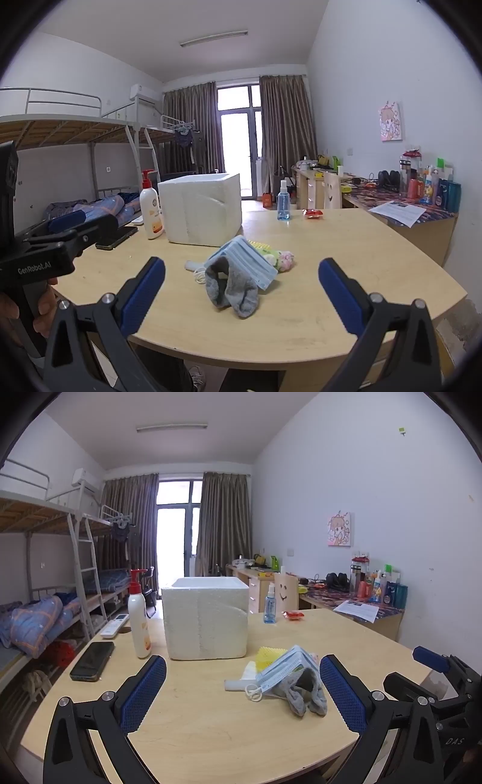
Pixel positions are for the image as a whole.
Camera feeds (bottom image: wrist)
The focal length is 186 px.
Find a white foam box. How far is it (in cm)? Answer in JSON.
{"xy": [205, 618], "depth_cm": 36.7}
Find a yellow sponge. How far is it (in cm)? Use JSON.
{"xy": [267, 654], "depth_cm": 38.7}
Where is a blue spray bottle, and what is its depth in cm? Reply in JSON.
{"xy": [269, 604], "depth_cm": 62.1}
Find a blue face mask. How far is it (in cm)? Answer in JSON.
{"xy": [285, 669], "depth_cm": 26.7}
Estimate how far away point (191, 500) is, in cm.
345.0
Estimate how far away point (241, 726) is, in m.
0.222
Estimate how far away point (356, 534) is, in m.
1.233
